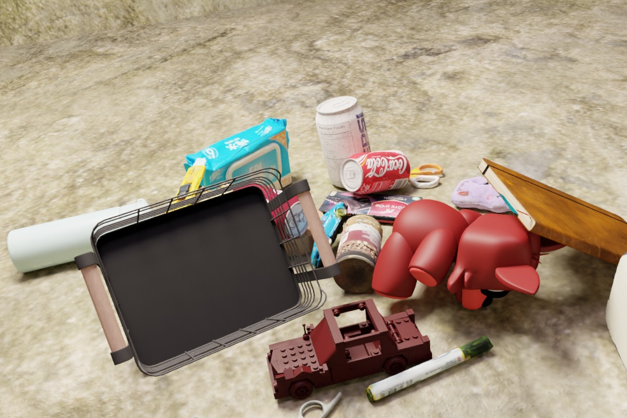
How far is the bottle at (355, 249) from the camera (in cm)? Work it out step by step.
Opposite edges: (365, 214), (350, 293)
Real span ~ 10.5 cm
Apparent span = sqrt((365 - 350)**2 + (293 - 214)**2) = 80 px
Focal length ~ 580 px
Distance from the camera = focal length * real span / apparent span = 580 * 10.5 / 80 = 76.1 cm
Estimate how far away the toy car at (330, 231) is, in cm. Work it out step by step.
Opposite edges: (341, 202), (311, 265)
Real span ~ 9.6 cm
Apparent span = sqrt((341 - 311)**2 + (265 - 202)**2) = 70 px
Distance from the camera = focal length * real span / apparent span = 580 * 9.6 / 70 = 79.5 cm
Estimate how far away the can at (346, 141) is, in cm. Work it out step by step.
Opposite edges: (321, 102), (342, 187)
Real span ~ 14.4 cm
Apparent span = sqrt((342 - 321)**2 + (187 - 102)**2) = 88 px
Distance from the camera = focal length * real span / apparent span = 580 * 14.4 / 88 = 94.9 cm
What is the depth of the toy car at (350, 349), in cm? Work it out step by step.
Opposite edges: (270, 379), (427, 336)
Real span ~ 17.1 cm
Apparent span = sqrt((427 - 270)**2 + (379 - 336)**2) = 163 px
Distance from the camera = focal length * real span / apparent span = 580 * 17.1 / 163 = 60.8 cm
